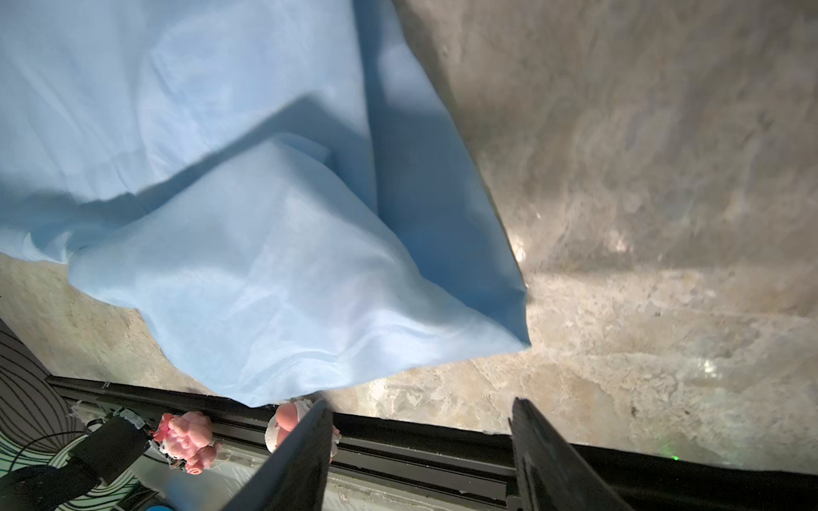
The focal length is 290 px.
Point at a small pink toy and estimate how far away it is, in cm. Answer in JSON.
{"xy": [183, 435], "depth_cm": 29.7}
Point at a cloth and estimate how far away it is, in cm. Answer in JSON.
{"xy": [237, 165], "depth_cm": 10.2}
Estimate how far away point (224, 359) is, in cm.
14.8
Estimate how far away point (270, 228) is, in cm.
10.1
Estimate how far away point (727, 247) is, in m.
0.102
